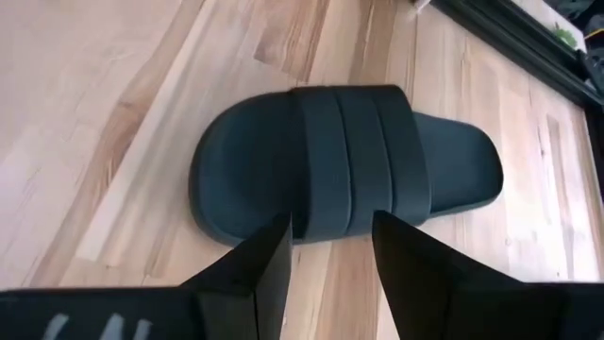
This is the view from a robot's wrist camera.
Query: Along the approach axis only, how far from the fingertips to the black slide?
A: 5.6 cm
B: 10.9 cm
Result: A
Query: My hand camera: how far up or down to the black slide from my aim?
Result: up: 0.7 cm
